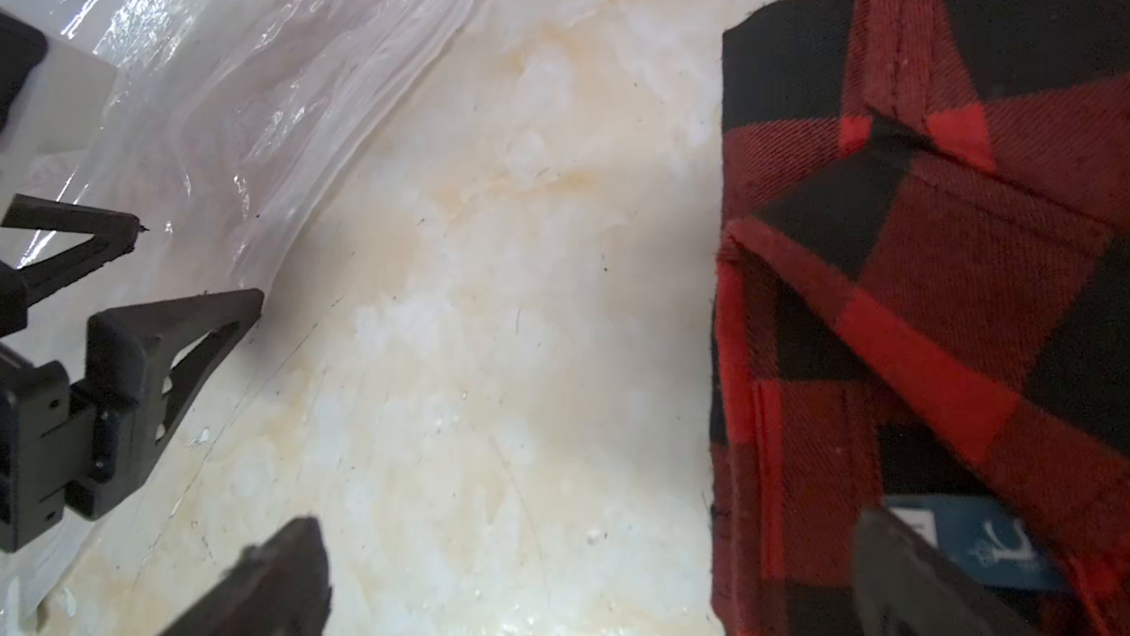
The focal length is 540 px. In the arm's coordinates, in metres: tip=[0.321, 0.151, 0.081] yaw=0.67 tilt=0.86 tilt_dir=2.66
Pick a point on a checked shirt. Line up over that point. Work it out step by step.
Checked shirt: at (1060, 190)
Spot straight below the gripper: (690, 511)
Error right in the image ≈ 0.089 m
Error up in the image ≈ 0.066 m
Image right, in the arm's axes = (cos(yaw), sin(yaw)) = (cos(0.67), sin(0.67)) = (0.784, 0.621)
Image up, in the arm's axes = (-sin(yaw), cos(yaw)) = (-0.621, 0.784)
Move = error right · image right + error up · image up = 0.089 · (0.784, 0.621) + 0.066 · (-0.621, 0.784) = (0.029, 0.107) m
Target = tip + move = (0.321, 0.151) + (0.029, 0.107) = (0.350, 0.258) m
Length of the move = √(0.029² + 0.107²) = 0.111 m
Lined up to begin with (within 0.02 m)? 0.111 ≥ 0.02, so no
